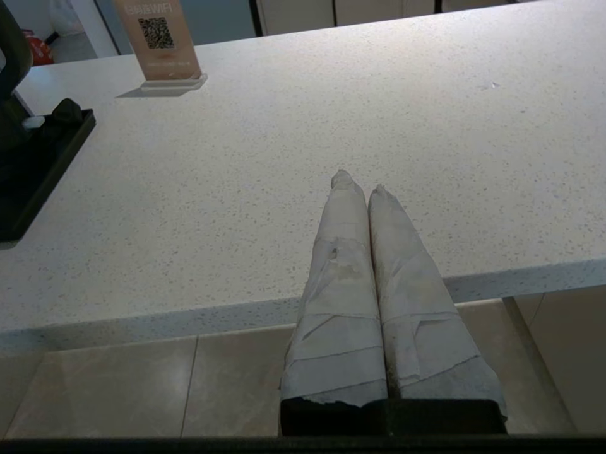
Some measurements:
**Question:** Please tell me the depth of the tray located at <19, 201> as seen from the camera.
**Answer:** 18.1 inches

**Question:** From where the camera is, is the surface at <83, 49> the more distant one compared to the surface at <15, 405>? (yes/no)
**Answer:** yes

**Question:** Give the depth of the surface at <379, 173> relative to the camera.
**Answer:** 16.4 inches

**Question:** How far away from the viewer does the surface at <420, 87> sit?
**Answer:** 21.1 inches

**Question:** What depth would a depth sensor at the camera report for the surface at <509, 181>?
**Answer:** 14.9 inches

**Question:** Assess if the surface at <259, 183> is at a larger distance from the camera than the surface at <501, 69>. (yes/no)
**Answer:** no

